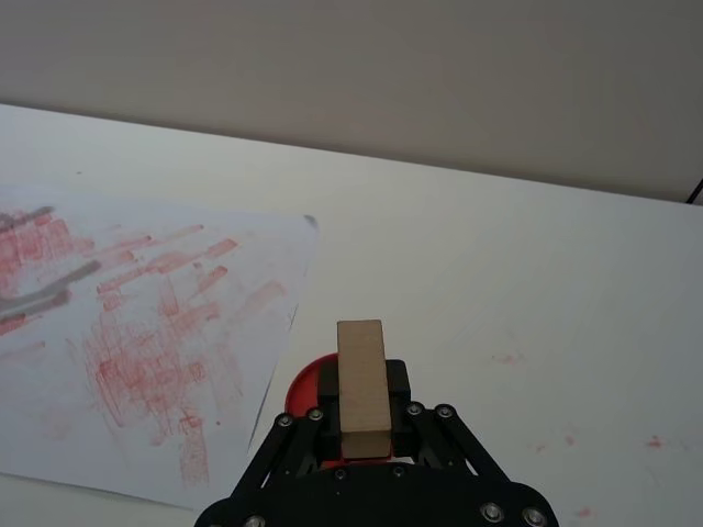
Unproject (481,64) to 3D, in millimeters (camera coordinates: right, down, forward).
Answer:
(96, -147, 315)

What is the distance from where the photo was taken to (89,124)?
0.432 m

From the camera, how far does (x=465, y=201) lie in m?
0.349

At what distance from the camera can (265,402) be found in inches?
9.38

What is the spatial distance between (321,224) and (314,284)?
5.9 centimetres

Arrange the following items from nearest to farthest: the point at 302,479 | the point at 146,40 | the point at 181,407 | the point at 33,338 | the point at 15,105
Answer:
1. the point at 302,479
2. the point at 181,407
3. the point at 33,338
4. the point at 146,40
5. the point at 15,105

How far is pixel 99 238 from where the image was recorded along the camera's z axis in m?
0.325

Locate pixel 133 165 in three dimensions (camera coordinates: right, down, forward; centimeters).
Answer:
(-19.5, -8.9, 38.7)

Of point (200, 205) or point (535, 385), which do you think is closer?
point (535, 385)

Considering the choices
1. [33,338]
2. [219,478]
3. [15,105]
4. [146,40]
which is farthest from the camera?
[15,105]

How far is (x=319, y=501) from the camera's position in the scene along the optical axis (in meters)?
0.102

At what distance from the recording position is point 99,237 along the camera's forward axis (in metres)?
0.326

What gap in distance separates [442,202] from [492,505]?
0.275 m

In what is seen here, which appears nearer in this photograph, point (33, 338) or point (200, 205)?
point (33, 338)

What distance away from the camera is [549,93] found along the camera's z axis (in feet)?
1.038

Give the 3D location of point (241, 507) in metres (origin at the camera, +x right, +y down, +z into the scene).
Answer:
(-0.025, 0.057, 0.100)

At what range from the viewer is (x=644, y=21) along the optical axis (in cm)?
26.7

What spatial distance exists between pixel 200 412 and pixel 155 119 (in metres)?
0.334

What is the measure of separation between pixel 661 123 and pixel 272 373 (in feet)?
1.053

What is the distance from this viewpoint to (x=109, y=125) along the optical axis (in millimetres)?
431

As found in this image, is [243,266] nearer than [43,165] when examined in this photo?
Yes

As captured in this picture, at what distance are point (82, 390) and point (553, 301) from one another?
29.3 centimetres

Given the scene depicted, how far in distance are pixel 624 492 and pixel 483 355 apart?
0.093 metres
